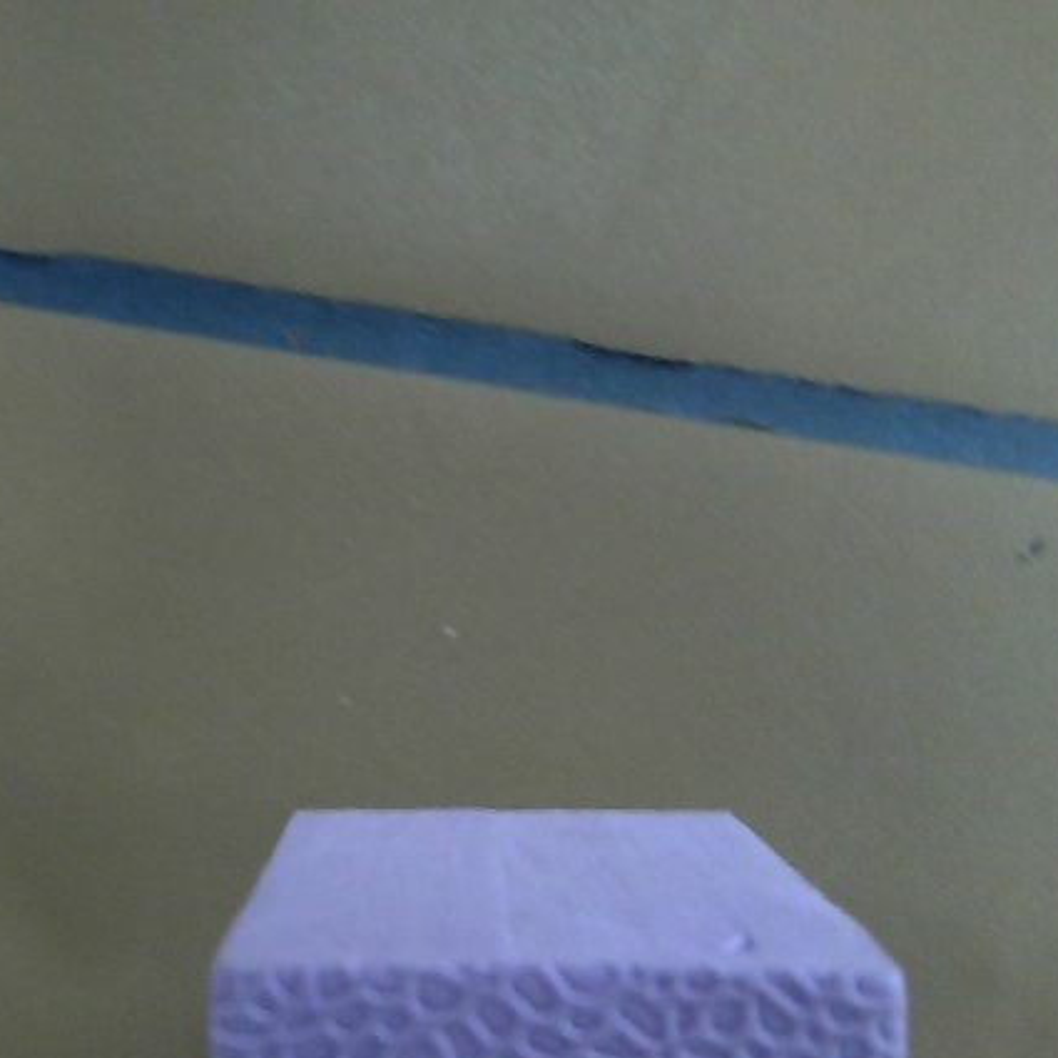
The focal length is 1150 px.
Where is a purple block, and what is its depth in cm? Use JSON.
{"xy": [484, 1001], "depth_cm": 9.3}
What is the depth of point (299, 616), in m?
0.191
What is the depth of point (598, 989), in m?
0.093
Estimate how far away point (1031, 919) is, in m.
0.197
